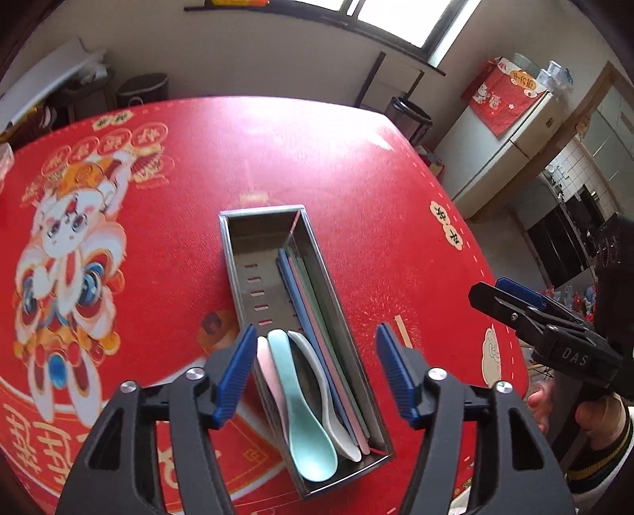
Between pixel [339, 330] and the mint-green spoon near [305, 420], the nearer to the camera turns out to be the mint-green spoon near [305, 420].
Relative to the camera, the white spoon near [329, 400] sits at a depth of 20 cm.
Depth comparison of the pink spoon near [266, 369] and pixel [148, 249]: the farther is pixel [148, 249].
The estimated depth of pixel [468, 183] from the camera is 141 cm.
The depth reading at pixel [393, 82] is 114 cm.
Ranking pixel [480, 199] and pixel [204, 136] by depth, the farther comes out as pixel [480, 199].
